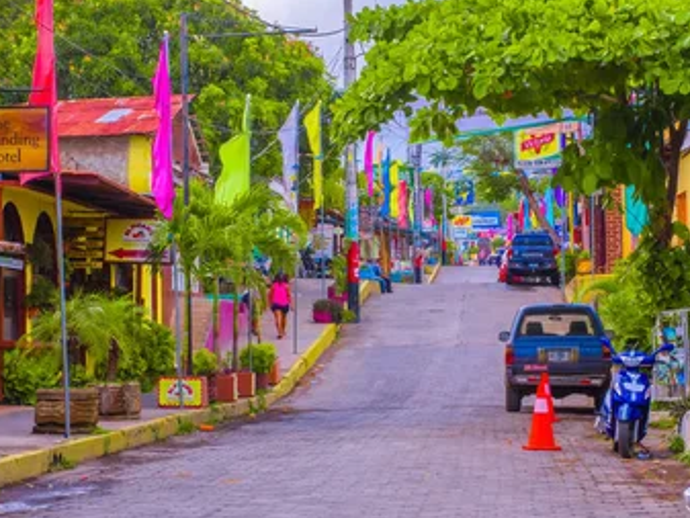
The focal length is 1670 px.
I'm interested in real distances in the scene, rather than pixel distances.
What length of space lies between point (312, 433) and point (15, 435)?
14.6 ft

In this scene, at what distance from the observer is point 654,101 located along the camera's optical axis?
80.1 feet

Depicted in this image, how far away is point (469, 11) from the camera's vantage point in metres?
23.2

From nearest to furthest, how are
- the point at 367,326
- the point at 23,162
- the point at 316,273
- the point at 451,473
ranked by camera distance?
the point at 451,473 → the point at 23,162 → the point at 367,326 → the point at 316,273

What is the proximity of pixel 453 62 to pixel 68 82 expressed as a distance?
119 ft

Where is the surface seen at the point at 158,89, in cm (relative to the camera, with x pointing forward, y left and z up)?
(2553, 285, 260)

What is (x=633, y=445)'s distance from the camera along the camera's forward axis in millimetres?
18583

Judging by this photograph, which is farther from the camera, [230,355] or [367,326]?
[367,326]

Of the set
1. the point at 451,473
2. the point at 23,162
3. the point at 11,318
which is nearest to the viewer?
the point at 451,473

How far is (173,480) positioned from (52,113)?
17.5ft

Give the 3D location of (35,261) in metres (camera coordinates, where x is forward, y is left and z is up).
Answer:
(31.02, 5.75, -0.04)

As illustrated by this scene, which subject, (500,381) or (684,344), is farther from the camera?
(500,381)

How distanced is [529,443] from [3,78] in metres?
35.9

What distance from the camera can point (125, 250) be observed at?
35.3m

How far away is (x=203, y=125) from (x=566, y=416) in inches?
1214

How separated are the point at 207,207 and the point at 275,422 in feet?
13.8

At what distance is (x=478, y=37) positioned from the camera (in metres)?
22.9

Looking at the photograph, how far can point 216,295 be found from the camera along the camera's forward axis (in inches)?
1154

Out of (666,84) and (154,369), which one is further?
(154,369)

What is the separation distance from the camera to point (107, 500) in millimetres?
14632

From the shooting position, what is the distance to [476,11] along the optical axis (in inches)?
915

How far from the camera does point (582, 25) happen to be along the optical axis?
2245cm

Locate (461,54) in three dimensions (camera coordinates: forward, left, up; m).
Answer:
(22.85, -1.59, 2.80)
